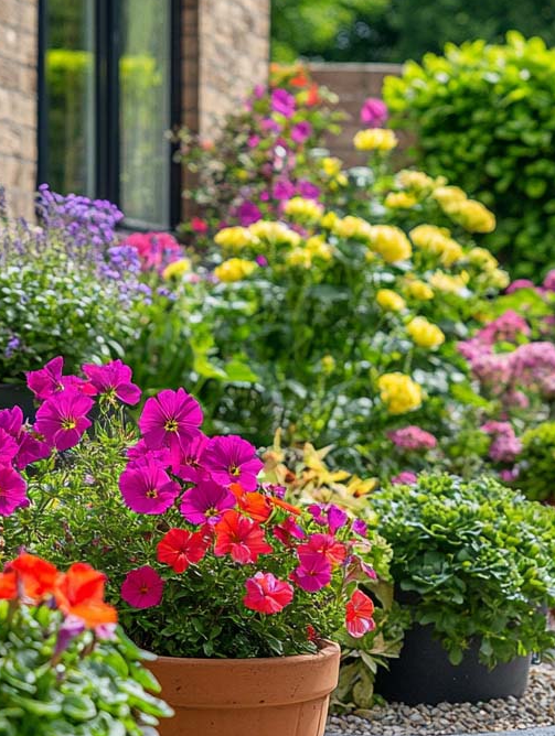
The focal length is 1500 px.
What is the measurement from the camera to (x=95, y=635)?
1881 mm

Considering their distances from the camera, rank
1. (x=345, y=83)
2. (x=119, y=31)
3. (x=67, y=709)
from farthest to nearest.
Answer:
(x=345, y=83), (x=119, y=31), (x=67, y=709)

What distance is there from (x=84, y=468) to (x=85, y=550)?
223 millimetres

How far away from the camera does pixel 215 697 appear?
98.7 inches

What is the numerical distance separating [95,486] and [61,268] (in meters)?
1.84

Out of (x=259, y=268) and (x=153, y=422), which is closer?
(x=153, y=422)

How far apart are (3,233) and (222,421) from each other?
1.29m

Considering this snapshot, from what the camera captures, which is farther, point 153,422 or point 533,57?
point 533,57

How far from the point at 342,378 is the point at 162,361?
30.5 inches

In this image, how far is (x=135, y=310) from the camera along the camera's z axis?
4.70 metres

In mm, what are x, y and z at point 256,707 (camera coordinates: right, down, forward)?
(-35, 572, 2517)

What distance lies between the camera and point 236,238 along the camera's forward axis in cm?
501

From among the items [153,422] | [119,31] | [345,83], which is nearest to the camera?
[153,422]

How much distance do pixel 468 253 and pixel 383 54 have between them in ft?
77.4

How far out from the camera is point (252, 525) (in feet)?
8.11

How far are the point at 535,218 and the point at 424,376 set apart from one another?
3.06 metres

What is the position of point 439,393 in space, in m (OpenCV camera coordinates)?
(0.59, 0.09, 5.49)

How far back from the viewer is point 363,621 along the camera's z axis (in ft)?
8.83

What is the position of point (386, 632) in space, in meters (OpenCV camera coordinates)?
(0.25, 0.62, 3.49)

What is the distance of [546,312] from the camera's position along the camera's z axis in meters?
6.52

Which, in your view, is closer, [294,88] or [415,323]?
[415,323]

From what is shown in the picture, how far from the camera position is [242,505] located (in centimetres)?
249

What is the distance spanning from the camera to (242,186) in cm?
726
